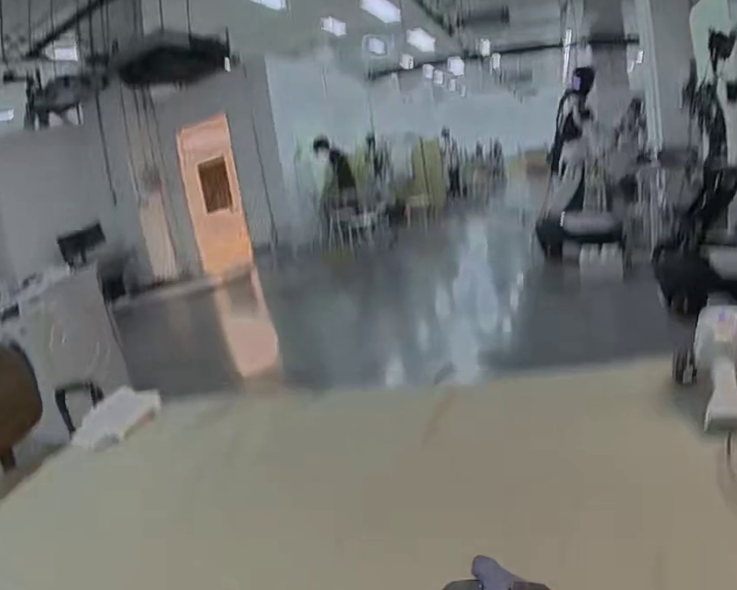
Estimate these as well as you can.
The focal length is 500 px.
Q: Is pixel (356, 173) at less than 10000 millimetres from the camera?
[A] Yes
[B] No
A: [A] Yes
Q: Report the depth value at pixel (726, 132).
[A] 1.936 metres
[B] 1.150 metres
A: [A] 1.936 metres
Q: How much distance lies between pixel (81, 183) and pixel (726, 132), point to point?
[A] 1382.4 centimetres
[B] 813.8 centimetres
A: [B] 813.8 centimetres
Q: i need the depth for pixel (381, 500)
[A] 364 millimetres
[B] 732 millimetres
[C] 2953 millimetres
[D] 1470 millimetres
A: [B] 732 millimetres
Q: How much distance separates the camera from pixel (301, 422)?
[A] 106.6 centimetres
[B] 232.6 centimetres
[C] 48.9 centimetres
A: [A] 106.6 centimetres
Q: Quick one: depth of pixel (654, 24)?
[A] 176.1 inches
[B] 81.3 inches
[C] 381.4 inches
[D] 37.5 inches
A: [A] 176.1 inches
